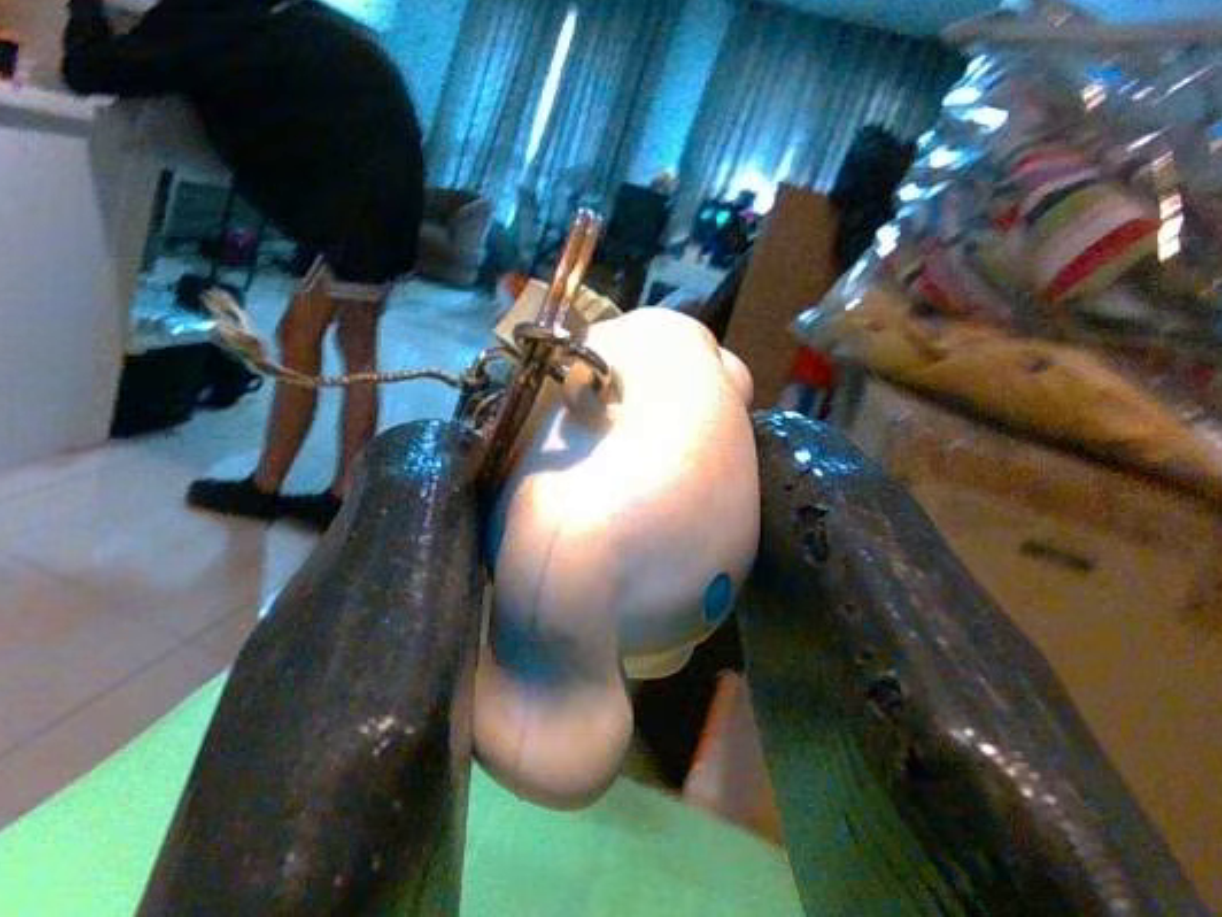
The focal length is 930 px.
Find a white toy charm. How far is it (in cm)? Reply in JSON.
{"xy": [621, 538], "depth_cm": 7.3}
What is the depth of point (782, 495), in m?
0.079
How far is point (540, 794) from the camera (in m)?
0.078
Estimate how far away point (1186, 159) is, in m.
0.522
